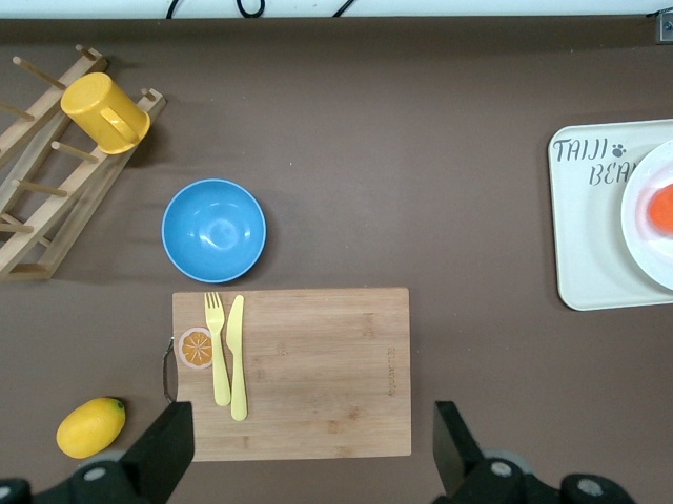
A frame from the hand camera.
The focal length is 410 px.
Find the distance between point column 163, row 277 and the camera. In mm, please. 578 mm
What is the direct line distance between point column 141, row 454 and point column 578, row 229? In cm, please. 62.9 cm
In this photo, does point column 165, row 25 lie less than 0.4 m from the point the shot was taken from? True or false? False
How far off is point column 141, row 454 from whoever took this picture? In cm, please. 11.5 cm
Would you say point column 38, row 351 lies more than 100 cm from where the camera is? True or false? False
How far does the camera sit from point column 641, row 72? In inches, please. 23.3 in
